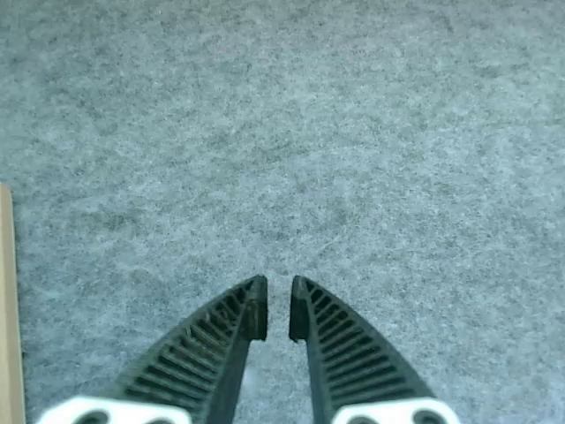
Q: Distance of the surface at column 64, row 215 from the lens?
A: 0.181m
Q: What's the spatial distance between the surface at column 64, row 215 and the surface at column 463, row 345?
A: 0.180m
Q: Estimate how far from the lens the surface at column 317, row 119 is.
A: 0.208m
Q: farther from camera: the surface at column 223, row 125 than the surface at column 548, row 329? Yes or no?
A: Yes
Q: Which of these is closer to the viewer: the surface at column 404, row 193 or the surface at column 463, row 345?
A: The surface at column 463, row 345
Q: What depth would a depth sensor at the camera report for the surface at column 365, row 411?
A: 0.075m
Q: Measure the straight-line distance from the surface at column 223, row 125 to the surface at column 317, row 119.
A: 0.049m
